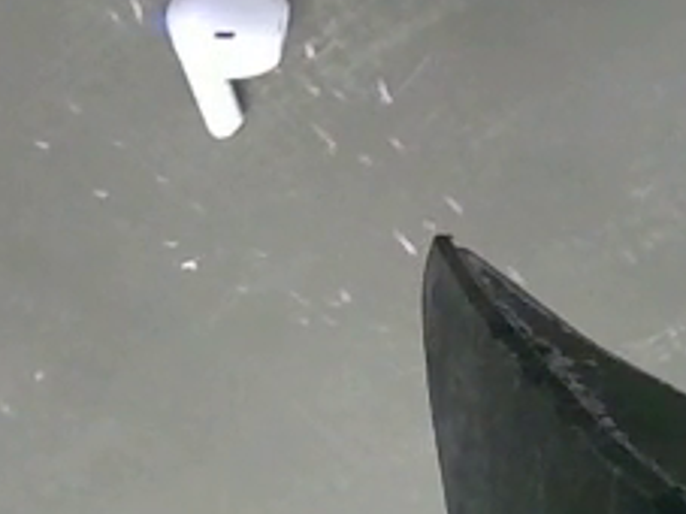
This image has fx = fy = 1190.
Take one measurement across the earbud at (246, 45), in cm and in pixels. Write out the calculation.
True size ≈ 1.7 cm
Opposite edges: (186, 69), (284, 30)
Apparent size = √((284 - 186)² + (69 - 30)²) = 105 px
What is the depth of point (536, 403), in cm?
9.6
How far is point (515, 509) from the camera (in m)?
0.103
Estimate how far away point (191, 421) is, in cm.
25.5
